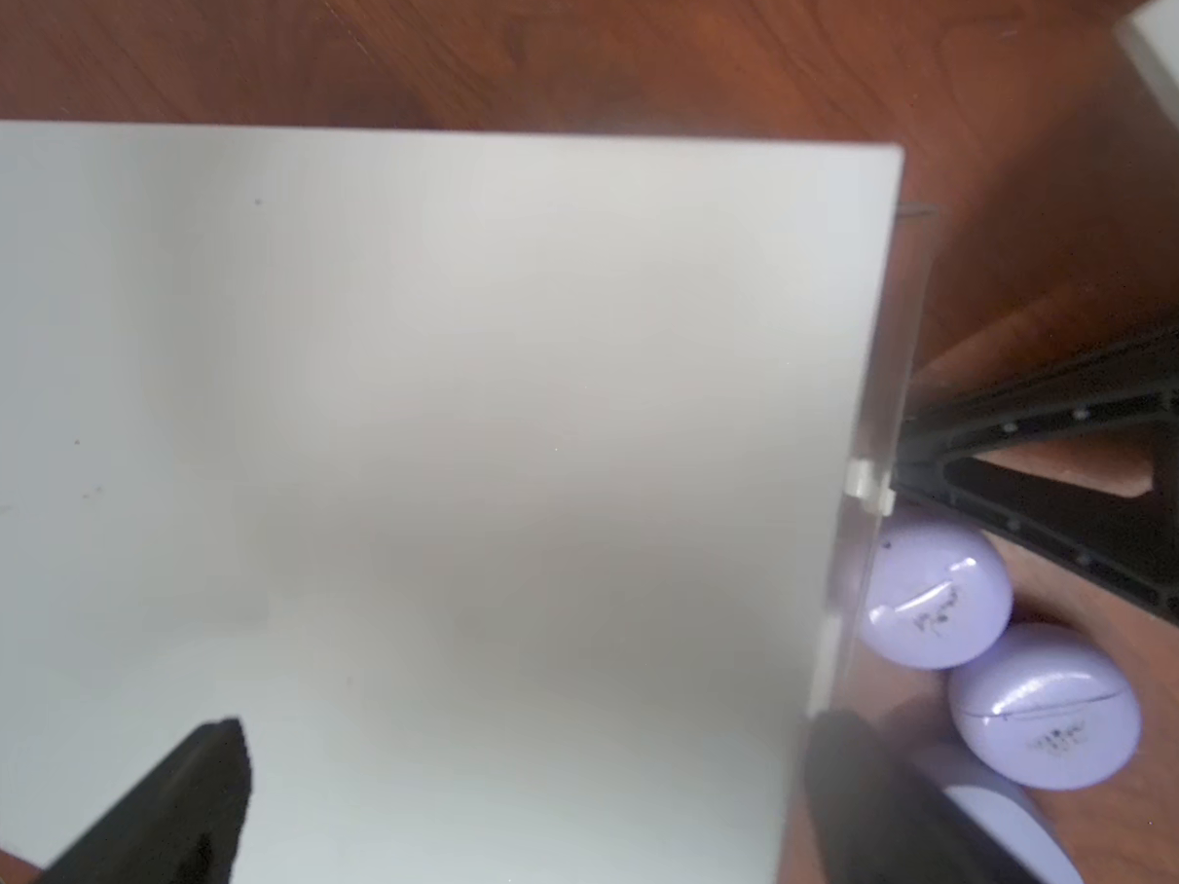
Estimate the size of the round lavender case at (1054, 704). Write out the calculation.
Actual size ≈ 4.8 cm
Opposite edges: (983, 761), (1111, 661)
Size in pixels = √((1111 − 983)² + (761 − 661)²) = 162 px
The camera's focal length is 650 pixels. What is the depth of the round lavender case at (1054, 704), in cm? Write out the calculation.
Distance = focal length × actual size ÷ size in pixels = 650 × 4.8 ÷ 162 = 19.3 cm
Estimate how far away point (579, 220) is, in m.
0.08
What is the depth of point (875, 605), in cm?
20.9
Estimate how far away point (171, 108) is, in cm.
27.7
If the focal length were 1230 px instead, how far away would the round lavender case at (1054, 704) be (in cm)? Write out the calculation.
Distance = focal length × actual size ÷ size in pixels = 1230 × 4.8 ÷ 162 = 36.4 cm
